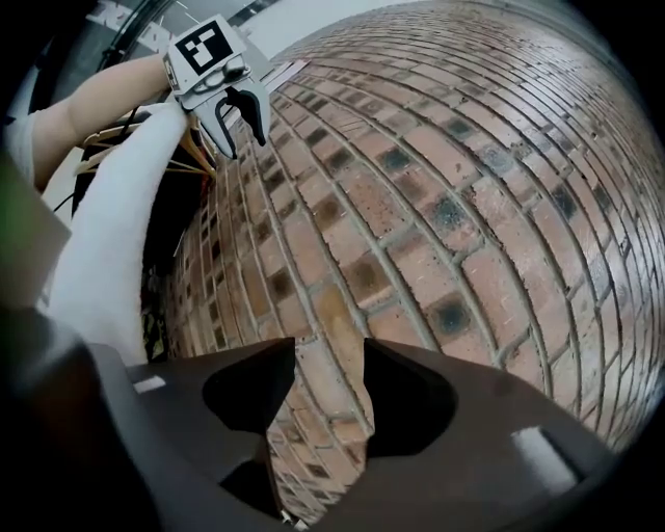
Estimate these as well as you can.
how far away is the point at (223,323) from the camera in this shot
about 309 mm
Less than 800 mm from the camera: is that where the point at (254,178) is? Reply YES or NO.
YES
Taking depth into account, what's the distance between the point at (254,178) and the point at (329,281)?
about 321 mm
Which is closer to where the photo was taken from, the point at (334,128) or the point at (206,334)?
the point at (334,128)
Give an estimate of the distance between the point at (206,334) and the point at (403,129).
about 637 mm
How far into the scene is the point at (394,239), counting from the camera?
about 177 mm
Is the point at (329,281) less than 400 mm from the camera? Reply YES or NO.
YES
